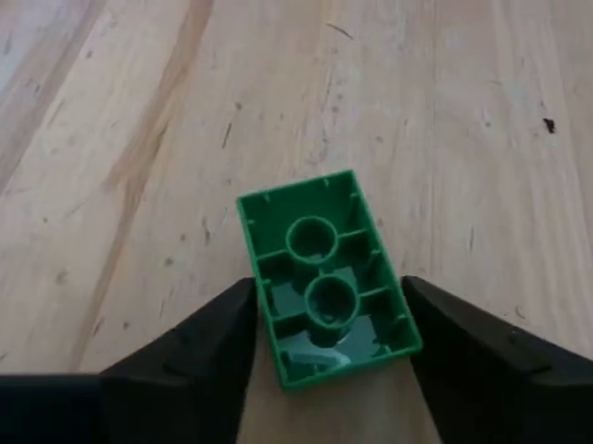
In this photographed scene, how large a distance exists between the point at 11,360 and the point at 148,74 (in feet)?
0.364

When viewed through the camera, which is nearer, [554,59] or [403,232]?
[403,232]

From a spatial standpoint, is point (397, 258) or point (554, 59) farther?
point (554, 59)

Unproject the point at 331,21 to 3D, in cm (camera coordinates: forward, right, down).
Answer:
(16.9, 1.5, -8.5)

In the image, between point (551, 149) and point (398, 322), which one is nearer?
point (398, 322)

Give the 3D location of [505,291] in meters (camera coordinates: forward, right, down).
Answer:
(0.119, 0.062, 0.021)

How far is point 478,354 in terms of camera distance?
6.9cm

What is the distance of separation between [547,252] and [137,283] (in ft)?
0.416

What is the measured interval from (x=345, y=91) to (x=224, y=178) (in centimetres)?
5.8

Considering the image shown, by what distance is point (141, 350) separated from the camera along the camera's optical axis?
65 mm

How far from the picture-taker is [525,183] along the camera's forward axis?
0.135 meters

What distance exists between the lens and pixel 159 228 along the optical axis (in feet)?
0.421

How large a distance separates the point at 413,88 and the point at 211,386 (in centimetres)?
13.2

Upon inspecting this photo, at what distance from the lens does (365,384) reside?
107mm

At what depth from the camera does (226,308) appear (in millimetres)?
83

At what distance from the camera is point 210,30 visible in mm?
168

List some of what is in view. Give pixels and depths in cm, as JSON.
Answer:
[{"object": "small green building brick", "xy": [324, 278], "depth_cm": 9.2}]

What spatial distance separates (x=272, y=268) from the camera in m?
0.099
